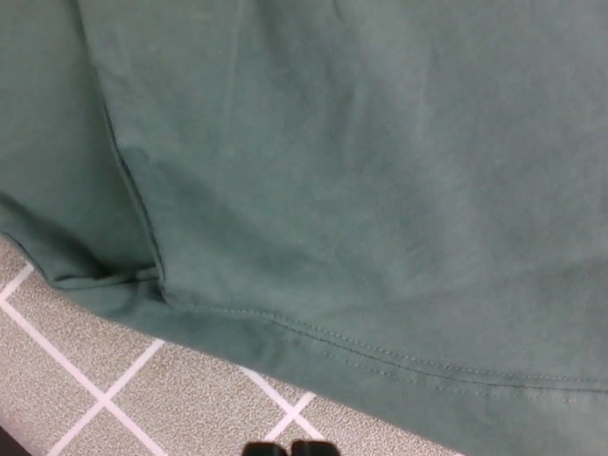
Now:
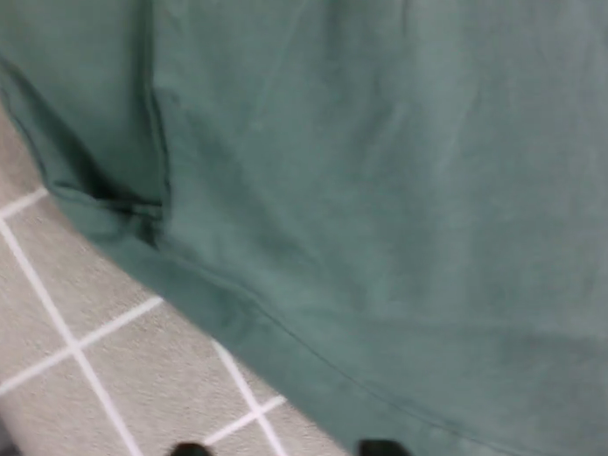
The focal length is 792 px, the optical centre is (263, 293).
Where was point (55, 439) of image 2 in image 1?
out of view
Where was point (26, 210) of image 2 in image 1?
[23, 285]
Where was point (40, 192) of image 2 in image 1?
[32, 264]
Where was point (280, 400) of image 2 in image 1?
[310, 395]
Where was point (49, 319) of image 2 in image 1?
[73, 379]
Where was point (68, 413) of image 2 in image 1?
out of view
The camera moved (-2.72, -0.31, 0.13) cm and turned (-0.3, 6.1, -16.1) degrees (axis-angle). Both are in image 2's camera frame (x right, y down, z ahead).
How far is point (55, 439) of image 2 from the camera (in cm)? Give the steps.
Match in image 1: out of view, so can't triangulate
Depth ≈ 25.4 cm
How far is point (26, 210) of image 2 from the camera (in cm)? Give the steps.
Match in image 1: (23, 285)
Lens distortion: small
Without the rotation = (23, 285) rotated by (0.3, -6.1, 16.1) degrees = (-59, 200)
Parallax in x = -59 − 26 = -85 px
Pixels from centre = -59 − 263 = -322 px
Depth = (focal length × move right − pixels from centre × move ahead) / parallax = (792 × (-2.72) − (-322) × 0.13) / (-85) = (-2154.24 − (-41.86)) / (-85) = -2112.38 / (-85) = 24.9 cm
